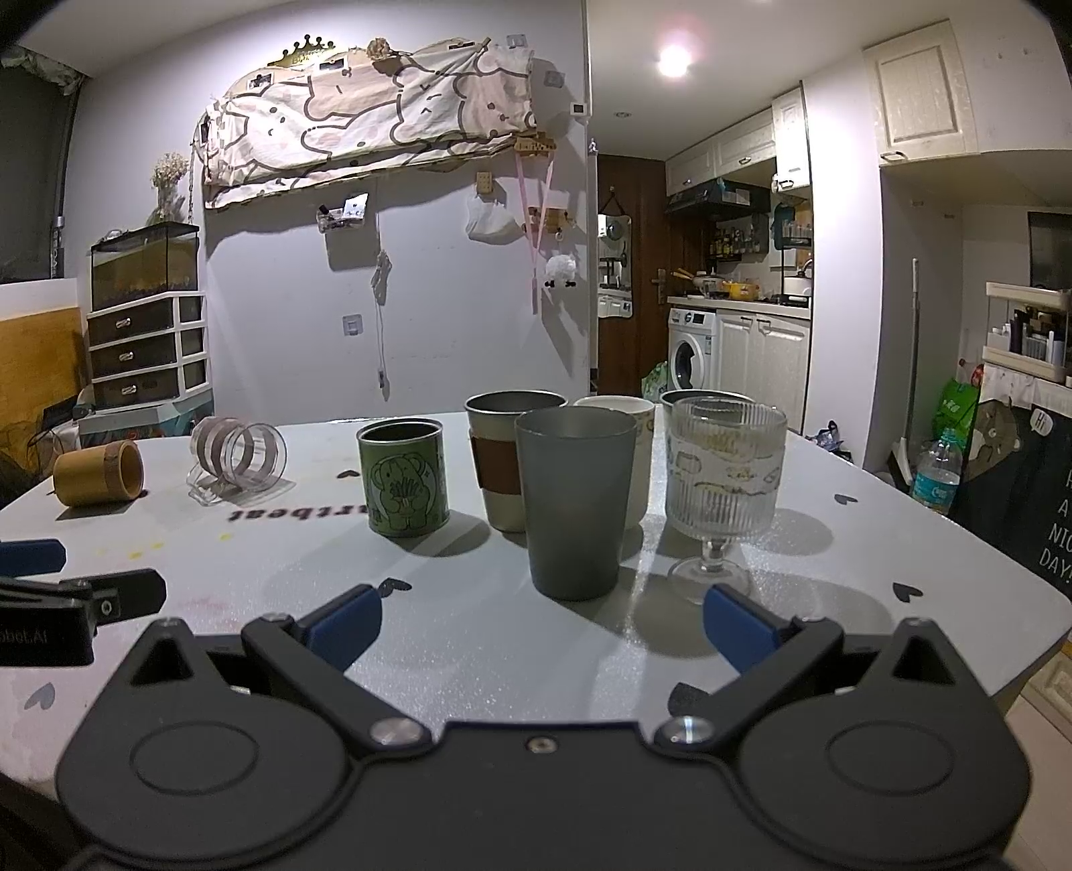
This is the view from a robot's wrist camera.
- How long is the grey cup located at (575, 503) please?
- 12.9 centimeters
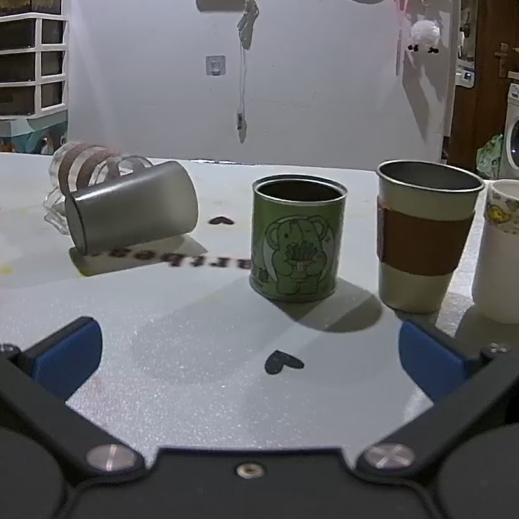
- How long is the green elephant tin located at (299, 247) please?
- 10.5 centimeters
